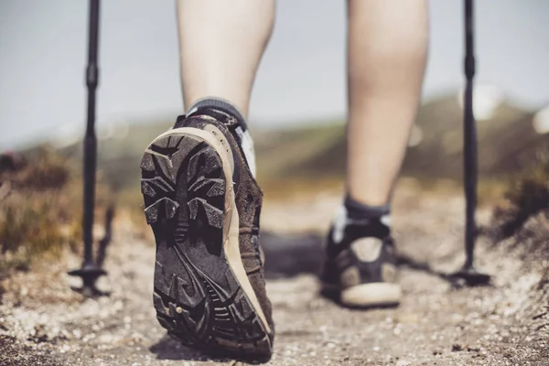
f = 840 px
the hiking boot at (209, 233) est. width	11.3cm.
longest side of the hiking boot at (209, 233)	27.1cm.
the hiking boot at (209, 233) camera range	91.6cm.
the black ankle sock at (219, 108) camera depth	97.9cm.
